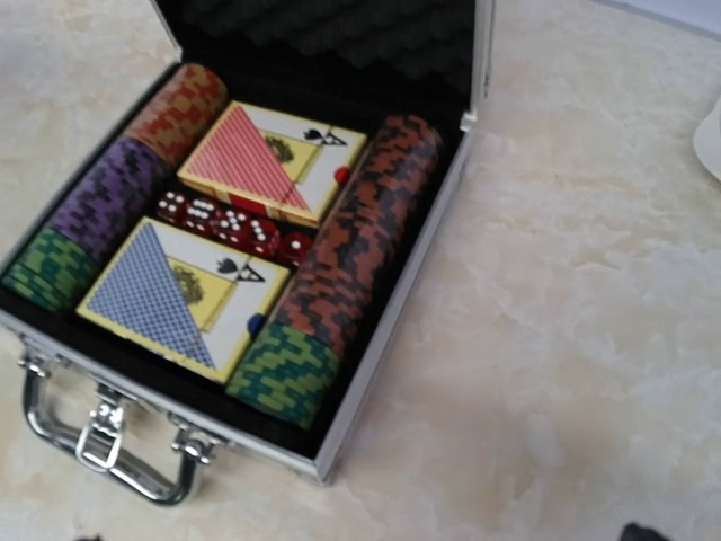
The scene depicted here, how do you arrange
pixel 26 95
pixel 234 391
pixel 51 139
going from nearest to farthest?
1. pixel 234 391
2. pixel 51 139
3. pixel 26 95

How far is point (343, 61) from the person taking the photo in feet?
1.081

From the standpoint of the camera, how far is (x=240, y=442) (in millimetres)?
227

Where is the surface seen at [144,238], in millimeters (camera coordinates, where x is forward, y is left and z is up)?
(293, 111, 17)

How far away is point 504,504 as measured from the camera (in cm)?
23.8

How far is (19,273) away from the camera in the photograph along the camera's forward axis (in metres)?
0.262

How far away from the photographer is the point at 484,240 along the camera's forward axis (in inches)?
12.31

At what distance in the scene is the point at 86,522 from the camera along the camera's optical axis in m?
0.240

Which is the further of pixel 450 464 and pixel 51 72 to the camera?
pixel 51 72

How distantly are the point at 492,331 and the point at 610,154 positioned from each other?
15.1 centimetres

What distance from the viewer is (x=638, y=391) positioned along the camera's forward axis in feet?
0.857

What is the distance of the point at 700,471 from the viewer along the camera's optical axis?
0.780 feet

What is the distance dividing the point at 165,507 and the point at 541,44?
15.48 inches

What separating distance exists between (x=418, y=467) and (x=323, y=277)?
95 millimetres

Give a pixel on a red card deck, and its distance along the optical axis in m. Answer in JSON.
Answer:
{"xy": [274, 161], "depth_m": 0.316}

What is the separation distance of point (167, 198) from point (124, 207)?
26 mm

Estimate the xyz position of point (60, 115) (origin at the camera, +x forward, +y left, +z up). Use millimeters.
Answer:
(391, 219, 115)

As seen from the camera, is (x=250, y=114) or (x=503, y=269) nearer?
(x=503, y=269)
